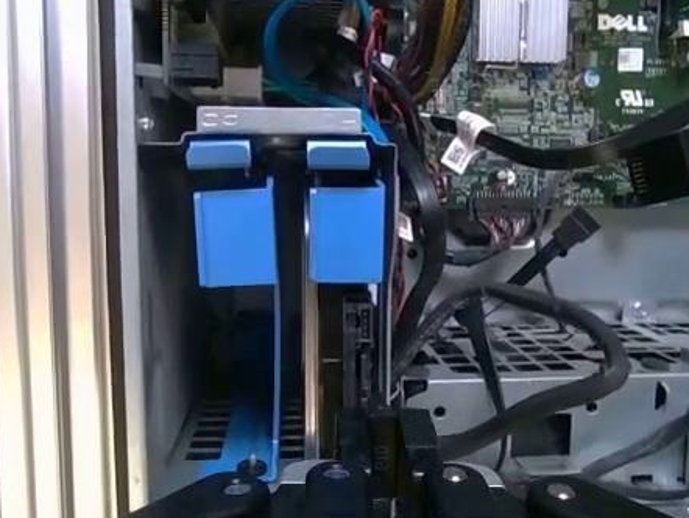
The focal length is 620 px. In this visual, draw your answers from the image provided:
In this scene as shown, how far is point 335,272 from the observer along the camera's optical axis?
0.554ft

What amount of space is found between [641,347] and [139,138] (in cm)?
24.0

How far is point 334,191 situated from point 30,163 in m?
0.21

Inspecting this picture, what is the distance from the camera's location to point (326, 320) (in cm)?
17.6

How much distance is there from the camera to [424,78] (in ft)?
0.78

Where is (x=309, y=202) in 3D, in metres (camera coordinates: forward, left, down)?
(0.166, 0.010, -0.015)

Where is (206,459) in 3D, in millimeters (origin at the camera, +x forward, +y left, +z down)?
(216, 48, 70)

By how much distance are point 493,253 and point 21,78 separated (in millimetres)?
251

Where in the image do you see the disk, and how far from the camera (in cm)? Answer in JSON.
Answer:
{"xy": [346, 234], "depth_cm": 16.8}

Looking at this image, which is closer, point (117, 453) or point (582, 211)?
point (117, 453)

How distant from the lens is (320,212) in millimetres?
166

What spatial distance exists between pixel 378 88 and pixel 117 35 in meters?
0.11

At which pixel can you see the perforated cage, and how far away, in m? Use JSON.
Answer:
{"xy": [565, 354], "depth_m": 0.272}

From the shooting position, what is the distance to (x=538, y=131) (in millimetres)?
308

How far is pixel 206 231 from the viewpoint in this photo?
0.539 feet

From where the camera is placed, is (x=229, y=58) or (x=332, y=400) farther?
(x=229, y=58)

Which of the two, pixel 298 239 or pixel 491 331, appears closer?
pixel 298 239

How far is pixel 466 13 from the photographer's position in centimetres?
22.9

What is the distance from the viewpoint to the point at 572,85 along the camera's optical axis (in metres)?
0.31
